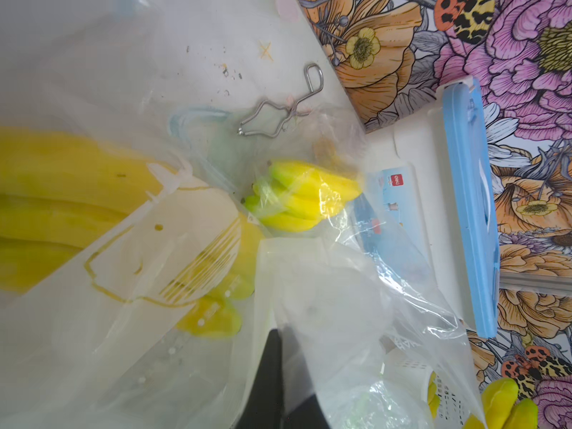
**Question:** Range to the spot at (x=556, y=285) in millimeters?
**Answer:** About 736 millimetres.

**Question:** As seen in the photo, which lies farther from the camera: the spot at (x=491, y=96) or the spot at (x=555, y=62)?
**Answer:** The spot at (x=491, y=96).

**Question:** Checking: how far is the spot at (x=266, y=40) from the spot at (x=379, y=41) in millimeters?
**Answer:** About 216 millimetres.

